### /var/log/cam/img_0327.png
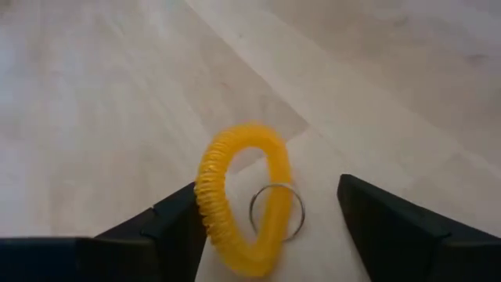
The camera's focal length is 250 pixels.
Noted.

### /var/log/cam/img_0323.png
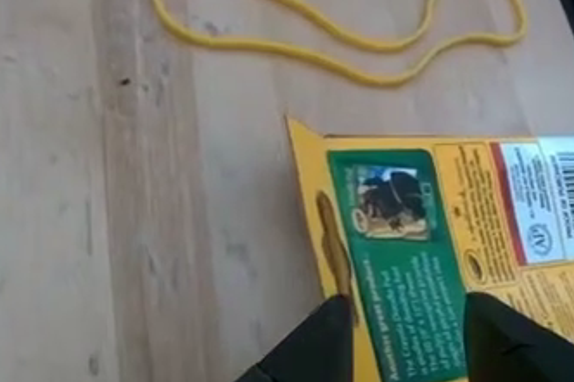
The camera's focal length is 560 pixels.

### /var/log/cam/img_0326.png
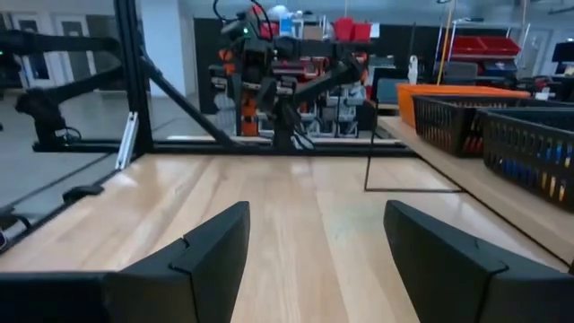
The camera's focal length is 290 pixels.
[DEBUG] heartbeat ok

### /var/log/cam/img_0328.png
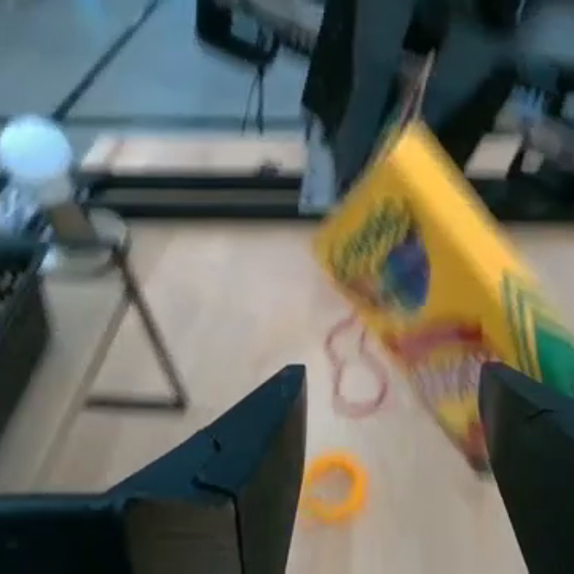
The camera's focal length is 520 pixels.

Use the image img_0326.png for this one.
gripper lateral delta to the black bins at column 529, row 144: right 167 mm
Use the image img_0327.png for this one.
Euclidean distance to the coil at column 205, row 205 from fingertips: 35 mm
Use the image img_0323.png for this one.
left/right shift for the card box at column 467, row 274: right 20 mm
